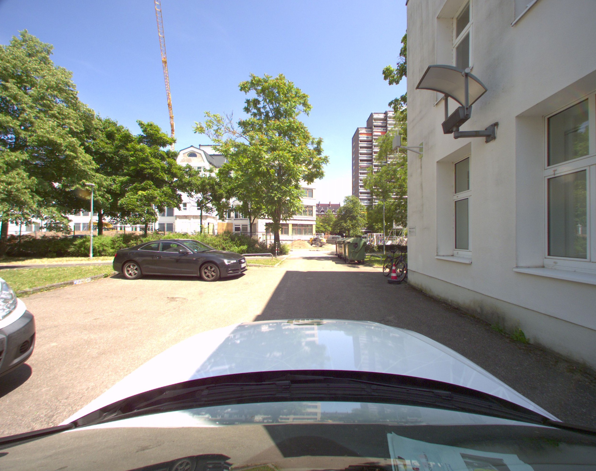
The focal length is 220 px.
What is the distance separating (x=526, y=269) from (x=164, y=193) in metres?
19.4

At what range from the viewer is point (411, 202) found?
665 cm

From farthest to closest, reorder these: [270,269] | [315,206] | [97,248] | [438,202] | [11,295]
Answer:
[315,206] → [97,248] → [270,269] → [438,202] → [11,295]

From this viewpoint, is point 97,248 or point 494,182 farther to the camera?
point 97,248

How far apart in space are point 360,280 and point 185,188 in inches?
569

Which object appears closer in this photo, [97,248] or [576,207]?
[576,207]

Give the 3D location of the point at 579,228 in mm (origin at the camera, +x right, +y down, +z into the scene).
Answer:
(3570, -74, 2869)

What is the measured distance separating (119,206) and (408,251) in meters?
20.3

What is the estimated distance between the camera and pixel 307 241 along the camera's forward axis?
4108 cm

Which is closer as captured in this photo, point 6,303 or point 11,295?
point 6,303

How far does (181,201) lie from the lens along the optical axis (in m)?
17.8

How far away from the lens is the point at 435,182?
5.45m

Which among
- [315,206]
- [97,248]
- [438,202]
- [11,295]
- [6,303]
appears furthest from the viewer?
[315,206]

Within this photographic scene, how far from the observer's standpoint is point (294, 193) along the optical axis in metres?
16.0

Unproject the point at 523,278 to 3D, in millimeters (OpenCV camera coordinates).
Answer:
(3178, 627, 3200)

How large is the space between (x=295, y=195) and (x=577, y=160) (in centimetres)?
1666

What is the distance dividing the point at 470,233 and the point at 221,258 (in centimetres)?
672

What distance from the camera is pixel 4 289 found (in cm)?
232

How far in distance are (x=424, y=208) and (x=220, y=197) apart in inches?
619

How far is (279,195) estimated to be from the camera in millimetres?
19373

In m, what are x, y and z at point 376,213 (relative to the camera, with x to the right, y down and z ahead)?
(7.40, -2.00, 22.36)

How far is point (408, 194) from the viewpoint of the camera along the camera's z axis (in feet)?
22.4

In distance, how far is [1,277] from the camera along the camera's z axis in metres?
2.46
